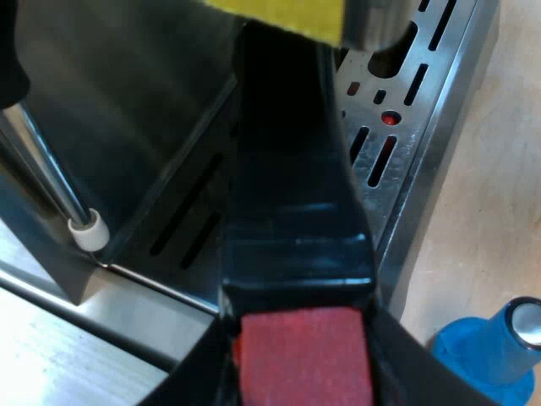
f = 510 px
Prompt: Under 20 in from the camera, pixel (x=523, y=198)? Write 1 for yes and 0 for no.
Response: 1

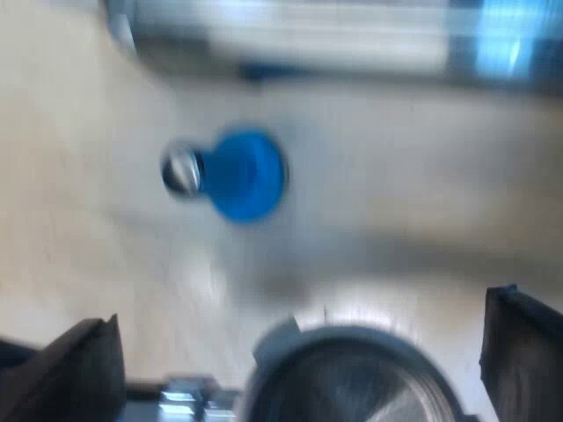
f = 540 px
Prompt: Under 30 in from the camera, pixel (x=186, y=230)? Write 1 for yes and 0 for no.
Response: 1

